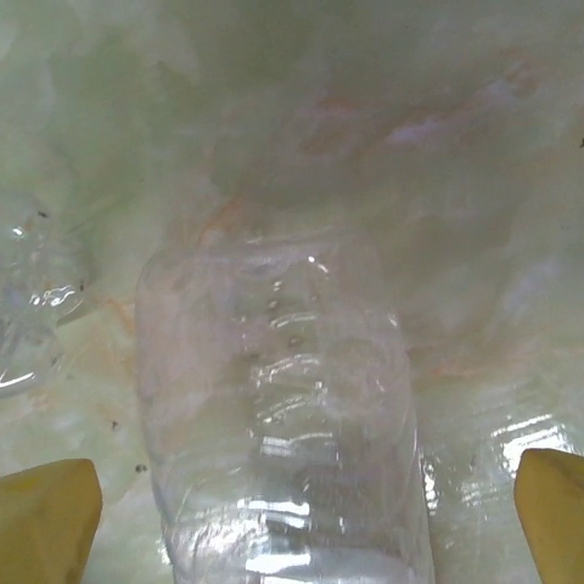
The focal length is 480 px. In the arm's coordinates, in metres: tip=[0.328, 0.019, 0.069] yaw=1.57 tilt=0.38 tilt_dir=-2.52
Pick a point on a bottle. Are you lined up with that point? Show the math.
Bottle: at (279, 414)
Going straight down, the gripper lands at: (347, 386)
Error right in the image ≈ -0.023 m
Error up in the image ≈ -0.011 m
Image right, in the arm's axes = (cos(yaw), sin(yaw)) = (cos(1.57), sin(1.57)) = (0.001, 1.000)
Image up, in the arm's axes = (-sin(yaw), cos(yaw)) = (-1.000, 0.001)
Move = error right × image right + error up × image up = -0.023 × (0.001, 1.000) + (-0.011) × (-1.000, 0.001) = (0.011, -0.023) m
Target = tip + move = (0.328, 0.019) + (0.011, -0.023) = (0.339, -0.004) m
Distance to move = √(0.011² + (-0.023)²) = 0.025 m
Lined up (within 0.02 m)? 0.025 ≥ 0.02, so no
